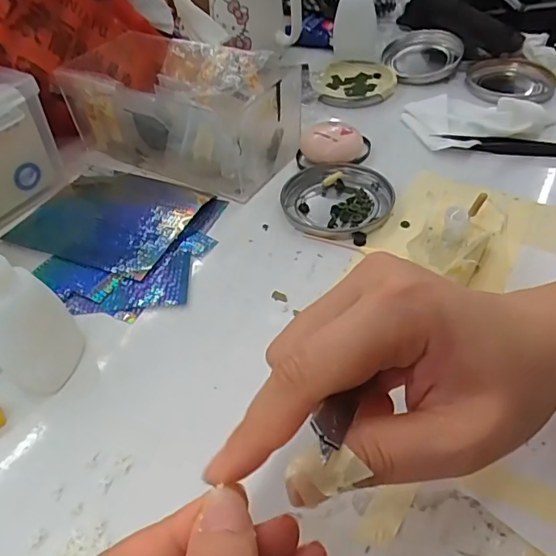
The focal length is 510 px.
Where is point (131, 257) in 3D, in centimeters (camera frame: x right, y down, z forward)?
(-9.8, -1.4, 34.4)

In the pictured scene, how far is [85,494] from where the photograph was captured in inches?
9.34

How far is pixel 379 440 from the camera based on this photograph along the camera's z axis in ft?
0.504

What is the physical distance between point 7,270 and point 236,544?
174 millimetres

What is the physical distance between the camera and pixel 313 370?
0.501 ft

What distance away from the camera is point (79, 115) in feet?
1.400

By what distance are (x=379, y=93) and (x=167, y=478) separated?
1.284 ft

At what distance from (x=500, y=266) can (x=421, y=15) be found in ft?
1.143

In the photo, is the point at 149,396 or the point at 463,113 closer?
the point at 149,396

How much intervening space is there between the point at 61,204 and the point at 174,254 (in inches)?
4.79

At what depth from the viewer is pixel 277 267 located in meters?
0.335

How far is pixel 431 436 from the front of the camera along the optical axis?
0.156 metres

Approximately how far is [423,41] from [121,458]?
0.500m

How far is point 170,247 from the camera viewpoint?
352mm

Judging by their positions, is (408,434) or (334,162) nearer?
(408,434)

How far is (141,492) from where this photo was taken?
23.6 cm

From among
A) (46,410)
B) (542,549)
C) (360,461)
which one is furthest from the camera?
(46,410)

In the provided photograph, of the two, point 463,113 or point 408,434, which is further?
point 463,113

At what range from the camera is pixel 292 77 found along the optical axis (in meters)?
0.387

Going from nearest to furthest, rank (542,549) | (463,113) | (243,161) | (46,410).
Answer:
(542,549) → (46,410) → (243,161) → (463,113)

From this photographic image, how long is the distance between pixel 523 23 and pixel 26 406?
54.9cm

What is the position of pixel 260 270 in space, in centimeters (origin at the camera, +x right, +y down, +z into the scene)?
(-1.1, -0.5, 33.3)

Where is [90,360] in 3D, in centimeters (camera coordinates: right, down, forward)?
(-10.6, 4.6, 29.1)
